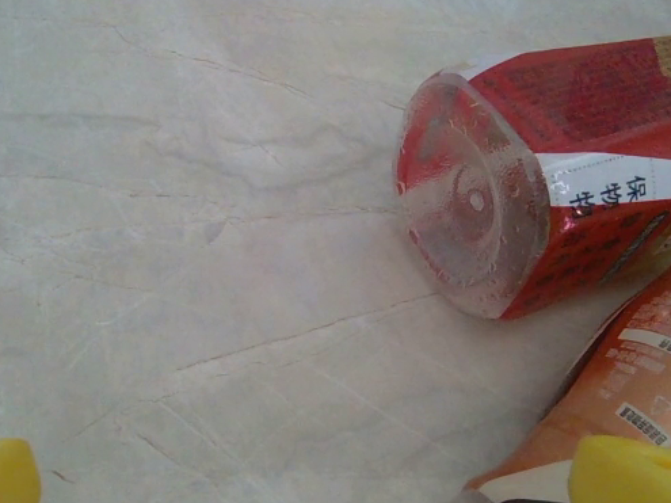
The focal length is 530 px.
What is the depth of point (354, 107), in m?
0.23
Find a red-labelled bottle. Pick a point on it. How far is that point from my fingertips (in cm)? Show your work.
Where the fingertips would meet: at (303, 467), depth ≈ 9.3 cm
Red-labelled bottle: at (578, 183), depth ≈ 12.3 cm
Ahead = object depth − fingertip depth = 12.3 − 9.3 = 3.0 cm
Right of the fingertips ≈ 6.4 cm
Down from the fingertips ≈ -5.4 cm
Straight-line distance = √(ahead² + right² + down²) = √(3.0² + 6.4² + (-5.4)²) = 8.9 cm
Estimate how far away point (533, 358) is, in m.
0.17
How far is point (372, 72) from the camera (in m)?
0.25
